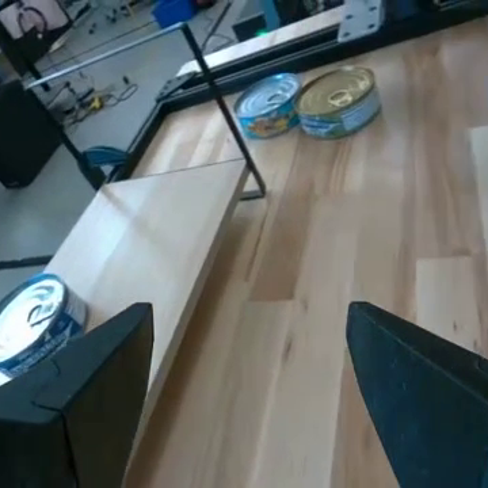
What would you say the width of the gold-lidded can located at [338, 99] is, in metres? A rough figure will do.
0.08 m
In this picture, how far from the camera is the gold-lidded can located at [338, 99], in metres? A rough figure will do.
0.45 m
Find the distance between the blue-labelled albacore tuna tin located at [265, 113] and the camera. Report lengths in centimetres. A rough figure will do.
50 cm
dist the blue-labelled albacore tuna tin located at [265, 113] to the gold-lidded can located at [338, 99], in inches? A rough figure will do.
3 in
